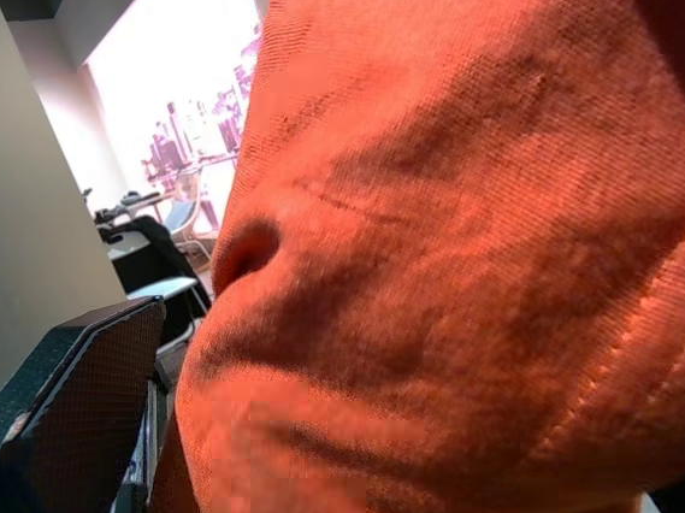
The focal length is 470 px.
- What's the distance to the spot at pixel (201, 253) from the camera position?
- Close to 3.459 meters.
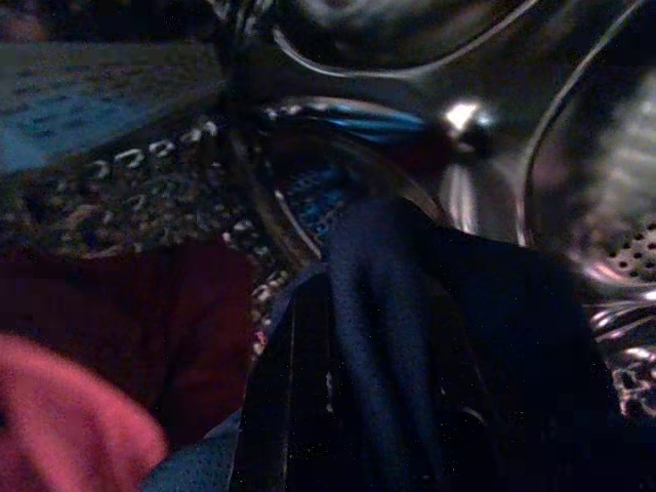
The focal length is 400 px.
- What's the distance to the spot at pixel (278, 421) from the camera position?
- Close to 0.066 meters.
